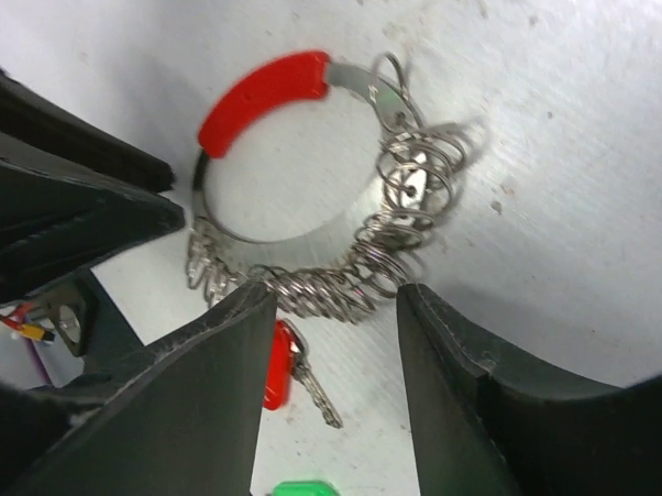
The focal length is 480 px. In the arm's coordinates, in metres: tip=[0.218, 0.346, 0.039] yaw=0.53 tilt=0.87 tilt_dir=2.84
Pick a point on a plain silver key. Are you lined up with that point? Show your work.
Plain silver key: pixel (302, 374)
Where the gripper would land, going straight down: (386, 264)
Offset right in the image: about -0.044 m
Offset up in the image: about -0.063 m
Image right, in the arm's axes = (cos(yaw), sin(yaw)) = (cos(0.53), sin(0.53)) = (0.863, 0.506)
Image up, in the arm's axes = (-sin(yaw), cos(yaw)) = (-0.506, 0.863)
Move = offset right * image right + offset up * image up = -0.044 * (0.863, 0.506) + (-0.063) * (-0.506, 0.863) = (-0.006, -0.077) m
New position = tip + move = (0.218, 0.346) + (-0.006, -0.077) = (0.212, 0.269) m
Length of the move = sqrt((-0.006)^2 + (-0.077)^2) = 0.077 m
Lined up (within 0.02 m)? 0.077 >= 0.02, so no
